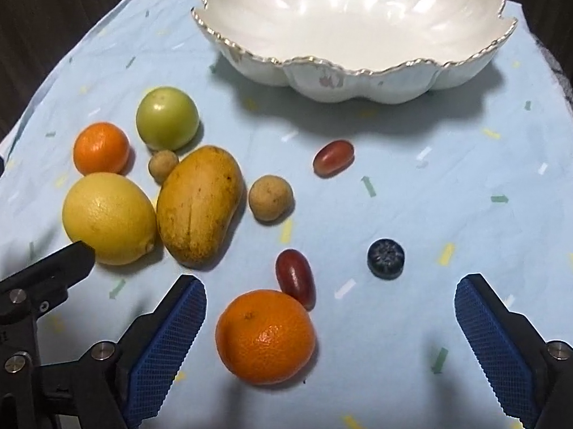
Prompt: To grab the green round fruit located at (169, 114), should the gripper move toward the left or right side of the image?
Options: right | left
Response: left

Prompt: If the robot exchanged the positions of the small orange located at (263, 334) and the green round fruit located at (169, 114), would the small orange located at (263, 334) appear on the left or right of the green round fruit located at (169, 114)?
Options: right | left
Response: left

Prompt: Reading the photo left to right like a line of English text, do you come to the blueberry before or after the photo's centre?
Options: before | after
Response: after

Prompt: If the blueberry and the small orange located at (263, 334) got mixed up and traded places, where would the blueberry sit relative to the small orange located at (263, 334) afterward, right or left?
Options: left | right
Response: left

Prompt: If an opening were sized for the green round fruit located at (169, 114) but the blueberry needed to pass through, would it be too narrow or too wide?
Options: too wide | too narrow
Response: too wide

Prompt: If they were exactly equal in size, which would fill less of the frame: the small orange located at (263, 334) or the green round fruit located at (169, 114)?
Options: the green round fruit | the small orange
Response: the green round fruit

